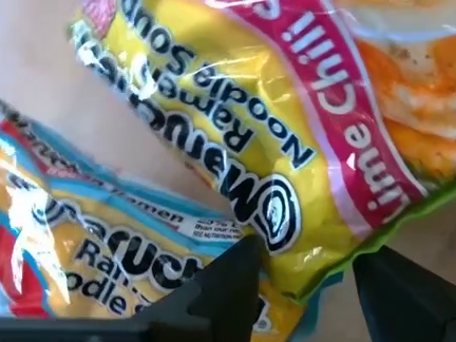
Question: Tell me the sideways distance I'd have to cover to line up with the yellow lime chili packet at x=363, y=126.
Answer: Right by 1.1 cm.

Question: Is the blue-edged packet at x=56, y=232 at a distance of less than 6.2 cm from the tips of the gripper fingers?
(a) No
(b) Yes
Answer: (a)

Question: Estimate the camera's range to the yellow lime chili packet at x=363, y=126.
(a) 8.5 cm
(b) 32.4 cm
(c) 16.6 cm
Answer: (a)

